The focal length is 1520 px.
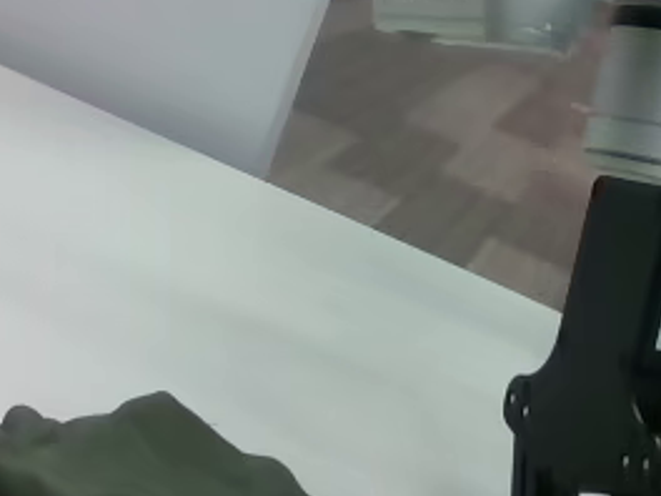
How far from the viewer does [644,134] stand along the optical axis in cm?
39.7

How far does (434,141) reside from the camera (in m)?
4.319

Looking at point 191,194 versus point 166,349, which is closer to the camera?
point 166,349

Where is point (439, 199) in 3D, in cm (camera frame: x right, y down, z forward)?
(27.1, -12.2, 379.0)

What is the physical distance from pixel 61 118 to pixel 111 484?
0.412 metres

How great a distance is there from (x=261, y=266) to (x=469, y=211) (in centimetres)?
308.2

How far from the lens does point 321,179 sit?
358.6 centimetres

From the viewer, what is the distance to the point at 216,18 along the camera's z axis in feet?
2.922

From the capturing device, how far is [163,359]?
1.937ft

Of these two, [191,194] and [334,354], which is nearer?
[334,354]

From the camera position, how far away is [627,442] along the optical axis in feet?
1.357

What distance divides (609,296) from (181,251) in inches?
12.90

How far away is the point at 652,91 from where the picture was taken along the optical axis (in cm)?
39.7

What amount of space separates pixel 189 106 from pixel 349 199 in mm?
2614

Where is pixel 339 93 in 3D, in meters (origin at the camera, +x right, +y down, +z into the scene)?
(0.026, -0.448, 4.452)

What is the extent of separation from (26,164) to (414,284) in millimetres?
204

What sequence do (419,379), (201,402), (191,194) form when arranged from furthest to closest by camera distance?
(191,194) → (419,379) → (201,402)

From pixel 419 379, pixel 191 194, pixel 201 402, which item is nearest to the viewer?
pixel 201 402

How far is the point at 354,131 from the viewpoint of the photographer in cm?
411.3

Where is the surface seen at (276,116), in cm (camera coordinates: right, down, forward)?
(-3.2, -7.7, 90.1)

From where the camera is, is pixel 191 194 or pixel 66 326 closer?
pixel 66 326

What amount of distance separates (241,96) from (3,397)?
410 mm

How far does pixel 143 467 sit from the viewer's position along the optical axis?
48.8 centimetres
